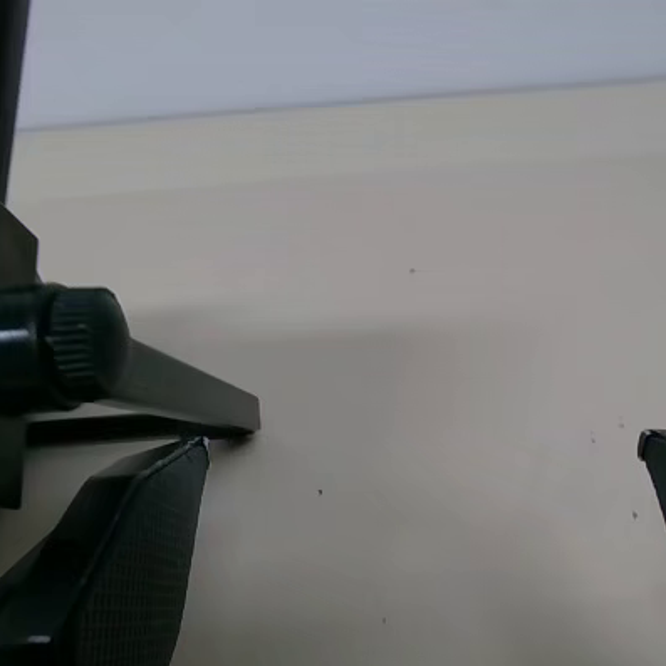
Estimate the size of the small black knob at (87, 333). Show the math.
Real span: about 1.4 cm
Opposite edges: (87, 289), (87, 400)
Span in the image = 400 - 289 = 111 px
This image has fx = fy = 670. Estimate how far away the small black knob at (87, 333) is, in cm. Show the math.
Distance = focal length * real span / span in the image = 670 * 1.4 / 111 = 8.5 cm
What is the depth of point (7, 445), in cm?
8.3
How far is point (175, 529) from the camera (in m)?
0.086
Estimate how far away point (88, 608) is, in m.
0.061
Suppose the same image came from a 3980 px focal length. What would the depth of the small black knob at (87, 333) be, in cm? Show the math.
Distance = focal length * real span / span in the image = 3980 * 1.4 / 111 = 50.2 cm
